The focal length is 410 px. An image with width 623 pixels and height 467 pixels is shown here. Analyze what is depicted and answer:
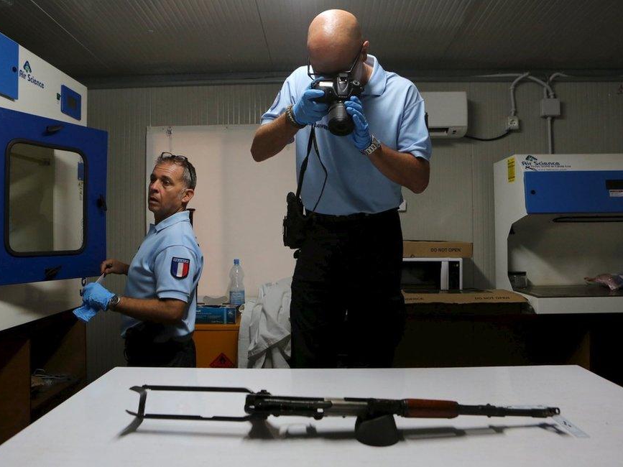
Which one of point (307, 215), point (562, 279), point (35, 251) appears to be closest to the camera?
point (307, 215)

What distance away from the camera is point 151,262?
62.8 inches

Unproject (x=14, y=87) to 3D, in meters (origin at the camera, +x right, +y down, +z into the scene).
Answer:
(-1.26, -0.62, 1.74)

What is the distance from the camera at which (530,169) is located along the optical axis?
2584mm

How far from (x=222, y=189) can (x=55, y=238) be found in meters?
1.29

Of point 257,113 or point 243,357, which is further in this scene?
point 257,113

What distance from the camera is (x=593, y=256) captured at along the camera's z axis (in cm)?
296

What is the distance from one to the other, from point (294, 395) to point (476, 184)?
2768 mm

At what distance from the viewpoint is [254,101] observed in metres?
3.12

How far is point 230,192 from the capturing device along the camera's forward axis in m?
3.12

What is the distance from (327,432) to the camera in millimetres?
600

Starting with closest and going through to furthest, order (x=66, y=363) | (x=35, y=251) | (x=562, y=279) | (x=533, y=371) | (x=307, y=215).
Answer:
1. (x=533, y=371)
2. (x=307, y=215)
3. (x=35, y=251)
4. (x=66, y=363)
5. (x=562, y=279)

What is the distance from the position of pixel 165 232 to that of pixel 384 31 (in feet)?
6.06

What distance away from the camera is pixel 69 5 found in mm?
2196

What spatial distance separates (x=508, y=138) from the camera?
3122 mm

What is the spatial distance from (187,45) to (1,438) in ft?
7.76

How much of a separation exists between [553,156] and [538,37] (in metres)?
0.76

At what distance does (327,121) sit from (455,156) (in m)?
2.23

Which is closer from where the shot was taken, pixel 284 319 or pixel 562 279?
pixel 284 319

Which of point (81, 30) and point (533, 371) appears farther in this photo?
point (81, 30)

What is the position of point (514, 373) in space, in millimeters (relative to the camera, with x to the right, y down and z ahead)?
(424, 292, 866)

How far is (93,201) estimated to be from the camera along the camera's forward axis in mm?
2098

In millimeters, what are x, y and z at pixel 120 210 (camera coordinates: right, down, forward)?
(-1460, -173, 3128)
